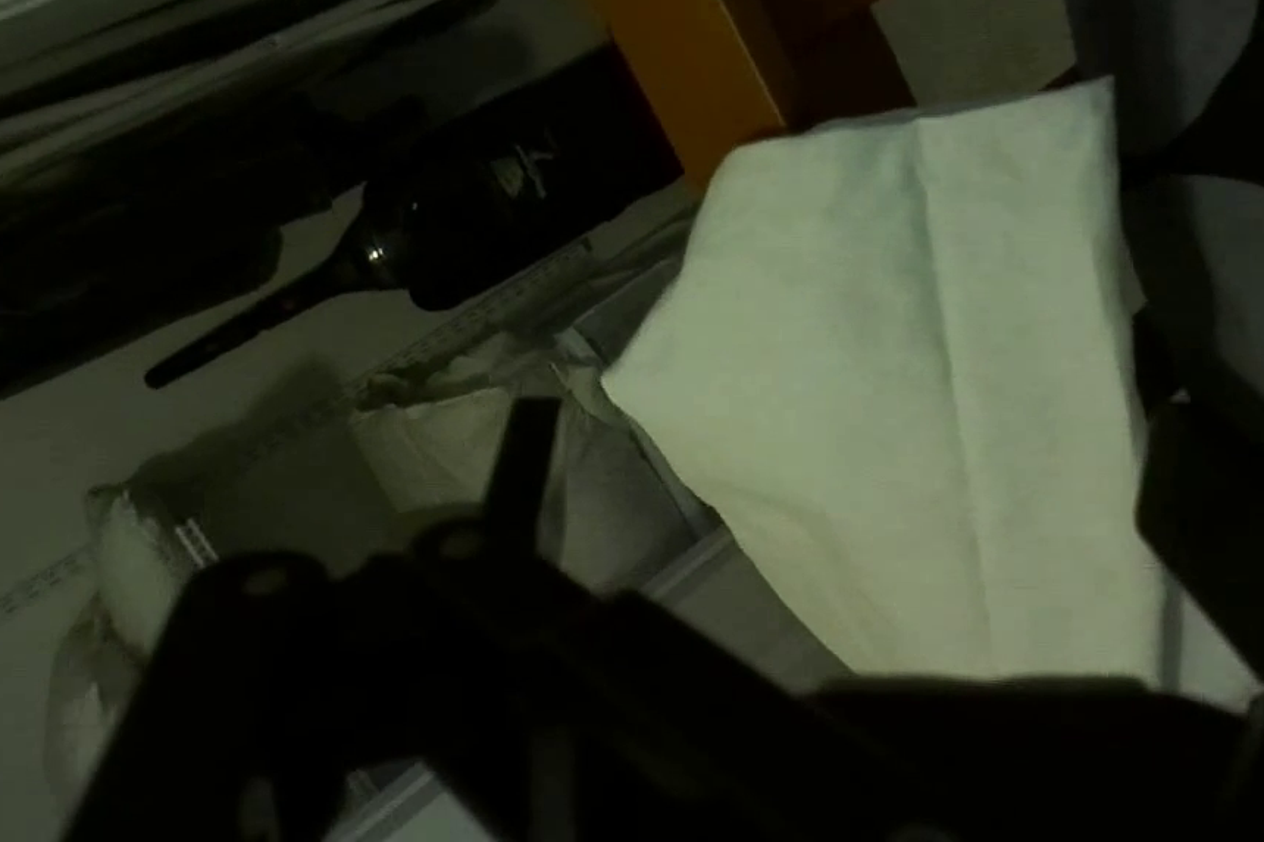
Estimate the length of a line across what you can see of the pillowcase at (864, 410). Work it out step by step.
Real size ~ 15.4 cm
Opposite edges: (641, 434), (1135, 381)
Size in pixels = sqrt((1135 - 641)**2 + (434 - 381)**2) = 497 px
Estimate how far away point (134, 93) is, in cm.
140.2
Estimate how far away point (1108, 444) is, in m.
0.291
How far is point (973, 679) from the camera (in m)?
0.325
